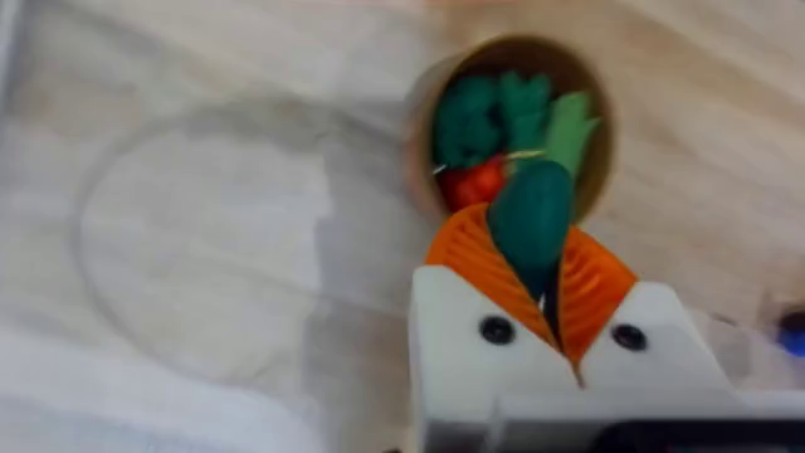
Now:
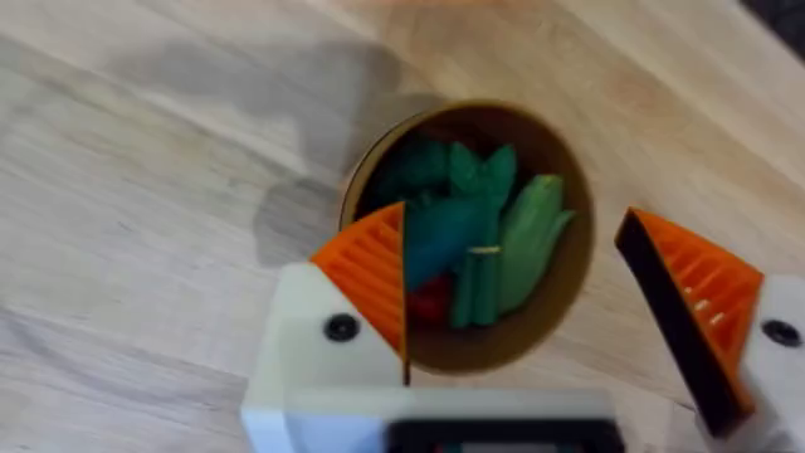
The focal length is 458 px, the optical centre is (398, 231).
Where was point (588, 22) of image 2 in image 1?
out of view
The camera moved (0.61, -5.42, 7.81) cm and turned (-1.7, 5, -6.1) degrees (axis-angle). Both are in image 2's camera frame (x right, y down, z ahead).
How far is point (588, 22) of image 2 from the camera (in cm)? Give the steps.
Same point in image 1: out of view, so can't triangulate
Estimated depth ≈ 36.1 cm
